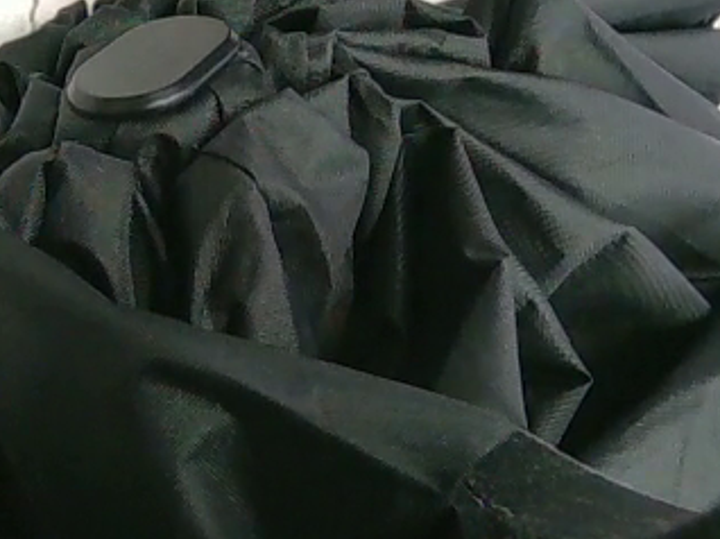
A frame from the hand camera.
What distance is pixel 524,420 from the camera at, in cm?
10.8 centimetres
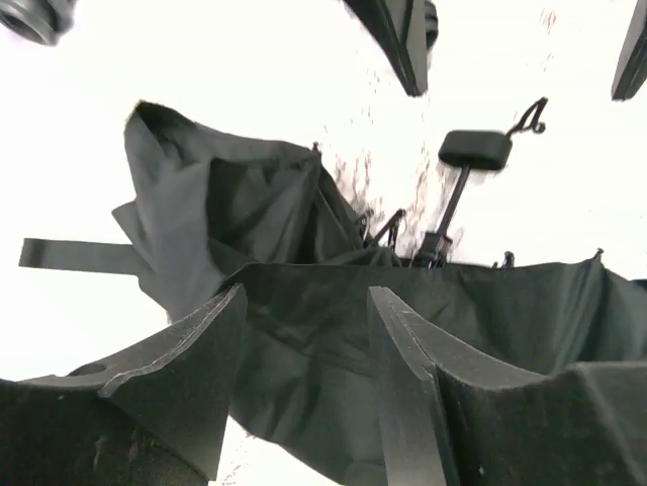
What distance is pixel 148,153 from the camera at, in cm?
24.9 centimetres
